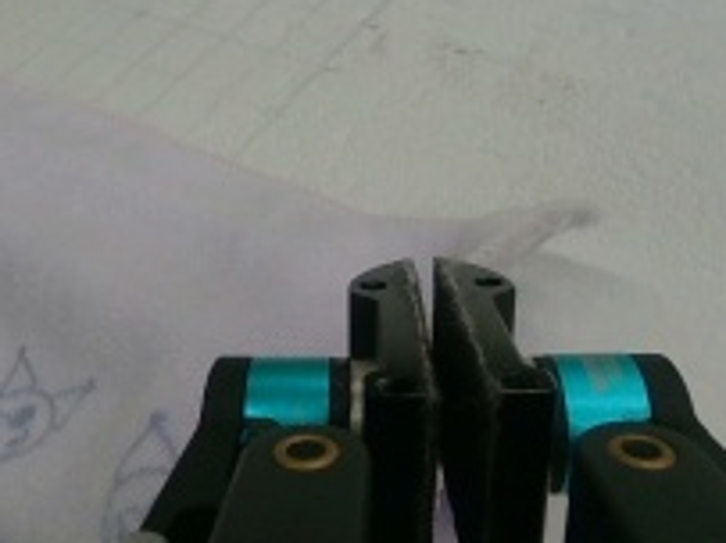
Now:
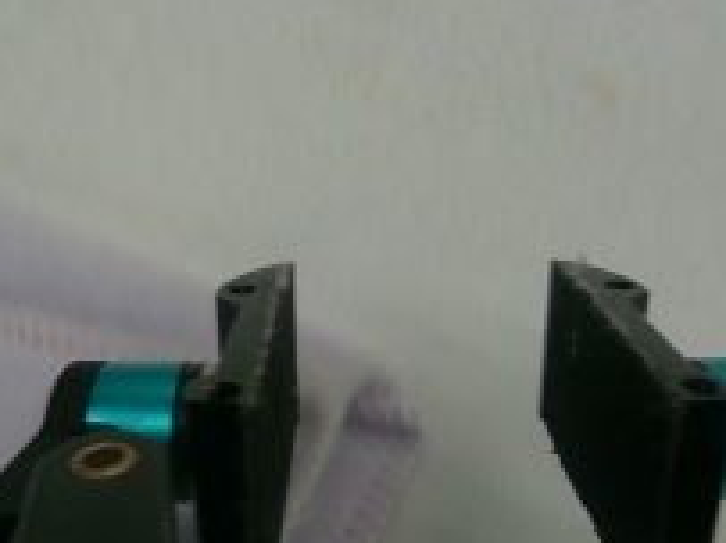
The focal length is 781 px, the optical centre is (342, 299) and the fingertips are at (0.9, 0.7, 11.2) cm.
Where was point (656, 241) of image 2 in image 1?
out of view
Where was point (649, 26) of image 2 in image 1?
out of view
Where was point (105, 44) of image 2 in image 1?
[323, 149]
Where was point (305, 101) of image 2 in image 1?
[486, 199]
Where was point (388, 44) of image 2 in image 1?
[558, 153]
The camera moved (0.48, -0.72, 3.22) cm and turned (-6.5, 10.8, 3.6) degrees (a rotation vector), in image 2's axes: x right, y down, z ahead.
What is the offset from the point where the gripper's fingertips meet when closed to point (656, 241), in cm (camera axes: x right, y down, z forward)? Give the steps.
Match in image 1: out of view, so can't triangulate
Depth by eye ≈ 14.7 cm
Right of the camera = (x − centre x) × depth / focal length = (656 − 342) × 14.7 / 781 = 5.9 cm
Down from the camera = (y − centre y) × depth / focal length = (241 − 299) × 14.7 / 781 = -1.1 cm
Offset = (right, down, depth) − fingertips = (5.9, -1.1, 14.7) − (0.9, 0.7, 11.2) = (5.0, -1.8, 3.5) cm
Between the fingers? no
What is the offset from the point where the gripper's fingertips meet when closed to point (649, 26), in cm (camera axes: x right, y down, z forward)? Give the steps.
Match in image 1: out of view, so can't triangulate
Depth by eye ≈ 17.6 cm
Right of the camera = (x − centre x) × depth / focal length = (649 − 342) × 17.6 / 781 = 6.9 cm
Down from the camera = (y − centre y) × depth / focal length = (26 − 299) × 17.6 / 781 = -6.2 cm
Offset = (right, down, depth) − fingertips = (6.9, -6.2, 17.6) − (0.9, 0.7, 11.2) = (6.0, -6.9, 6.4) cm
Between the fingers? no
